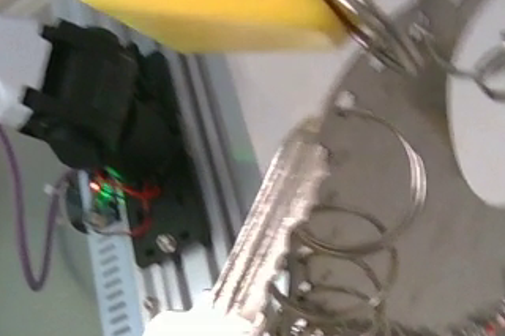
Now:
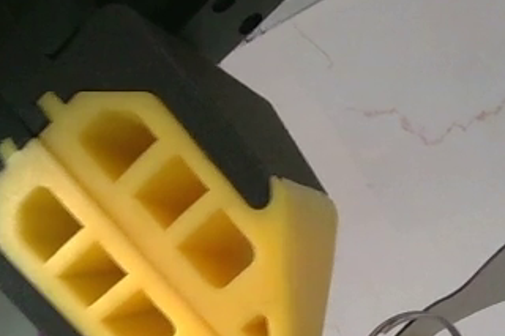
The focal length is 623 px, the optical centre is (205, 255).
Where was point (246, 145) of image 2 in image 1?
moved
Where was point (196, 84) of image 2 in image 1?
moved
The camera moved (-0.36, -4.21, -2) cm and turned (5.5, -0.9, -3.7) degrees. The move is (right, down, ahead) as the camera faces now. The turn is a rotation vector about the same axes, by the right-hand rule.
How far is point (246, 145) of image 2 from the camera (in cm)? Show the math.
In image 1: it moved, so can't triangulate
Estimated depth ≈ 9.4 cm
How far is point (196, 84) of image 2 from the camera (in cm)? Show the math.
In image 1: it moved, so can't triangulate
Estimated depth ≈ 9.5 cm
